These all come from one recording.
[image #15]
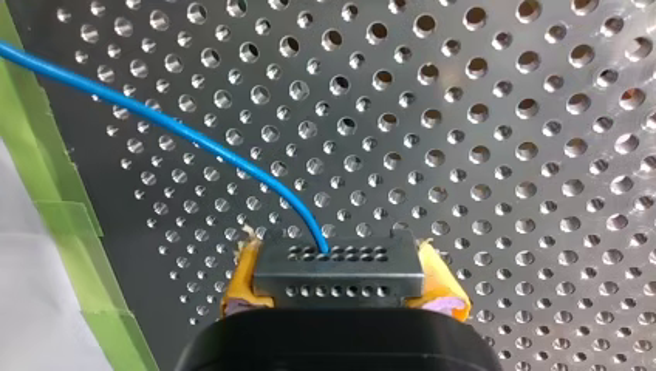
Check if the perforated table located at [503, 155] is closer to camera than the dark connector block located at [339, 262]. no
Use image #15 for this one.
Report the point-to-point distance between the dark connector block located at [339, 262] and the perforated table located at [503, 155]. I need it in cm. 13.0 cm
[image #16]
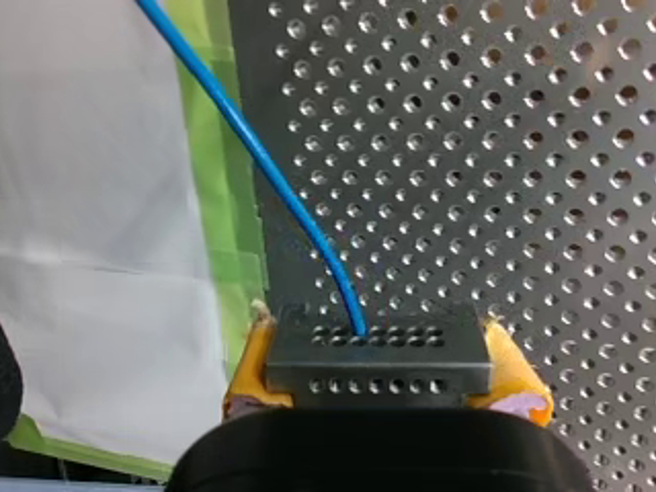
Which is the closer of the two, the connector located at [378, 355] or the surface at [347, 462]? the surface at [347, 462]
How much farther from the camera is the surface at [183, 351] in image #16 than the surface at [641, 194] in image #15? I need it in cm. 26.1 cm
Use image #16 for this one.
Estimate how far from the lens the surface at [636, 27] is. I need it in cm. 26.1 cm
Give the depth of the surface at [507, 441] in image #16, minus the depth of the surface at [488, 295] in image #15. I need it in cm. -17.8 cm
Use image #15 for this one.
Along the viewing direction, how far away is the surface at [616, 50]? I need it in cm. 18.3 cm
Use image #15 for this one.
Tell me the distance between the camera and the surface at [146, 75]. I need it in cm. 23.4 cm
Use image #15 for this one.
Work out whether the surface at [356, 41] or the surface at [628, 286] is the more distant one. the surface at [628, 286]
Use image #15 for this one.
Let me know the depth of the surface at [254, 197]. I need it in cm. 25.7 cm
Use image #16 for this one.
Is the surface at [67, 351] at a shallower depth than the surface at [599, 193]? no
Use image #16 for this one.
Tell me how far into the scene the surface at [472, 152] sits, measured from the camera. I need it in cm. 31.3 cm
